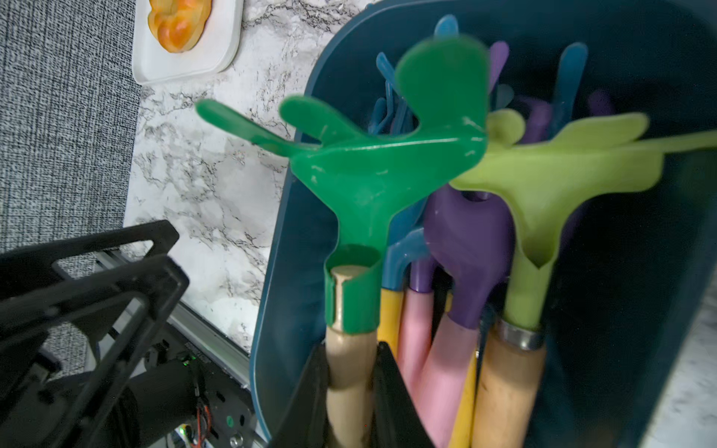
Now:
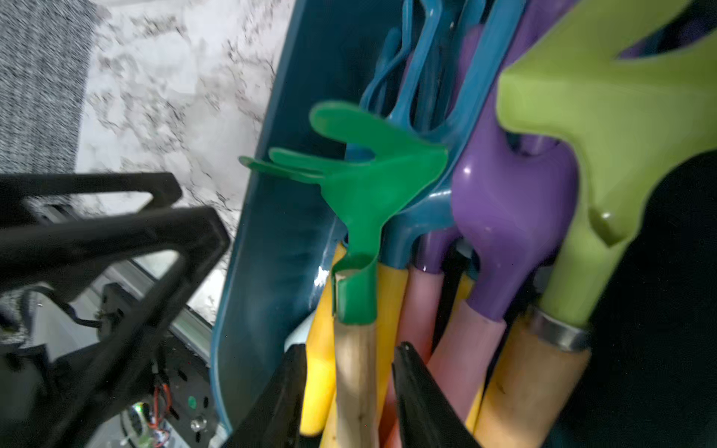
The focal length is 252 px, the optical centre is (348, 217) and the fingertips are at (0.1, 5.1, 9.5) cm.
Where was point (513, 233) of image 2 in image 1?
[474, 259]
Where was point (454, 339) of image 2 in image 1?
[439, 345]
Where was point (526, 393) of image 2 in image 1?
[501, 390]
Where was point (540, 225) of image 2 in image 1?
[493, 254]
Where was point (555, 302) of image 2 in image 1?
[512, 311]
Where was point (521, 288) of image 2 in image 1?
[486, 302]
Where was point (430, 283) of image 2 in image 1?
[422, 301]
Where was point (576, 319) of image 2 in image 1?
[528, 323]
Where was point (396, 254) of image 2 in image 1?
[392, 279]
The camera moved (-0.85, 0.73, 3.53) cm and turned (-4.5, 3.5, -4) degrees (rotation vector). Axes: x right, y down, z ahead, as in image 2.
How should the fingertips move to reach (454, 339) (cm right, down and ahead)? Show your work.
Match in image 1: (439, 345)
Lens distortion: small
With the camera's turn undone = (439, 345) rotated by (4.5, -3.5, 4) degrees = (411, 324)
Shift in x = 411 − 454 = -43 px
Pixels from centre = 411 − 348 = 63 px
Depth = (focal length × move right − pixels from centre × move ahead) ÷ shift = (252 × (-0.85) − 63 × 3.53) ÷ (-43) = (-214.2 − 222.39) ÷ (-43) = -436.59 ÷ (-43) = 10.2 cm
Right of the camera ≈ 4.3 cm
Down from the camera ≈ 4.6 cm
Offset = (right, down, depth) − fingertips = (4.3, 4.6, 10.2) − (0.1, 5.1, 9.5) = (4.2, -0.5, 0.7) cm
Between the fingers? maybe
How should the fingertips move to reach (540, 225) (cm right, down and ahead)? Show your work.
Match in image 1: (493, 254)
Lens distortion: small
With the camera's turn undone = (493, 254) rotated by (4.5, -3.5, 4) degrees = (470, 242)
Shift in x = 470 − 540 = -70 px
Pixels from centre = 470 − 348 = 122 px
Depth = (focal length × move right − pixels from centre × move ahead) ÷ shift = (252 × (-0.85) − 122 × 3.53) ÷ (-70) = (-214.2 − 430.66) ÷ (-70) = -644.86 ÷ (-70) = 9.2 cm
Right of the camera = (x − centre x) × depth ÷ focal length = (540 − 348) × 9.2 ÷ 252 = 7.0 cm
Down from the camera = (y − centre y) × depth ÷ focal length = (225 − 217) × 9.2 ÷ 252 = 0.3 cm
Offset = (right, down, depth) − fingertips = (7.0, 0.3, 9.2) − (0.1, 5.1, 9.5) = (6.9, -4.8, -0.3) cm
Between the fingers? no
